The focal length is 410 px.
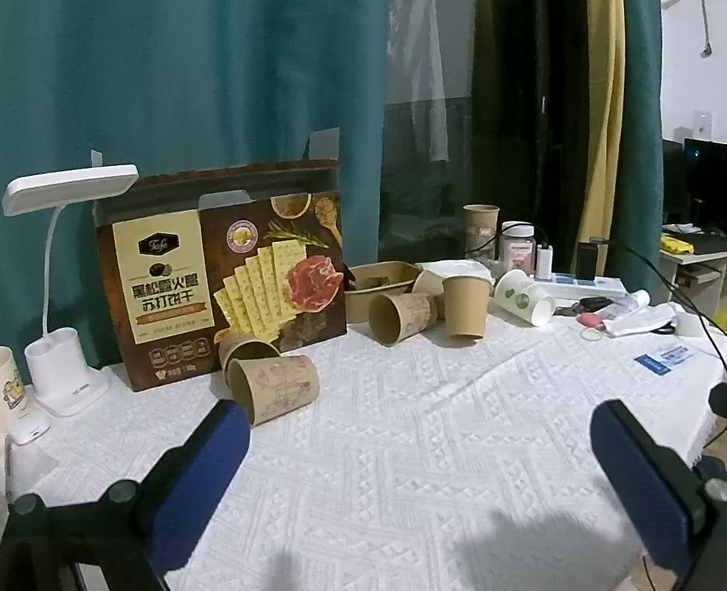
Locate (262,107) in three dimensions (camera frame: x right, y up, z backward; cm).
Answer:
(-16.8, 29.4, -58.3)

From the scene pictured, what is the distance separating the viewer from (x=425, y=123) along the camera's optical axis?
56.95 inches

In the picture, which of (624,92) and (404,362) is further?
(624,92)

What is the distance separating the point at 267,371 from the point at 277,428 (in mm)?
64

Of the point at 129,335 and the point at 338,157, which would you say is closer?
the point at 129,335

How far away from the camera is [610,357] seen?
0.49m

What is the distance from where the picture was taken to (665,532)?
0.06 meters

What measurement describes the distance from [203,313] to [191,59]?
358 mm

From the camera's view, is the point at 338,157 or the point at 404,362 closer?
the point at 404,362

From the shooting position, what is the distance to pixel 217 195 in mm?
462

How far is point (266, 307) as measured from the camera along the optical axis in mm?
540

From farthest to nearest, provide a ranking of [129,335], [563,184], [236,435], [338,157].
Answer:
[563,184] → [338,157] → [129,335] → [236,435]

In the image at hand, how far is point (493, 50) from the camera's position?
3.880 ft

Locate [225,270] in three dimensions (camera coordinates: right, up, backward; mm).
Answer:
(-176, 31, -494)

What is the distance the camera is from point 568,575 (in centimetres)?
21.6

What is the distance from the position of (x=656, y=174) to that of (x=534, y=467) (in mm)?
1058

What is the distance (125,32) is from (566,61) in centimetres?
122.4

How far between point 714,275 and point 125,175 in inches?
71.39

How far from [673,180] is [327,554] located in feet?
6.14

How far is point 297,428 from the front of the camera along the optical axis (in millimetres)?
415

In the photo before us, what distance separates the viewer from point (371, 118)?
24.08 inches

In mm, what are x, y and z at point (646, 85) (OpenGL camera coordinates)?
(816, 627, -864)

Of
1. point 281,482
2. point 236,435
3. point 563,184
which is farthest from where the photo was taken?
point 563,184
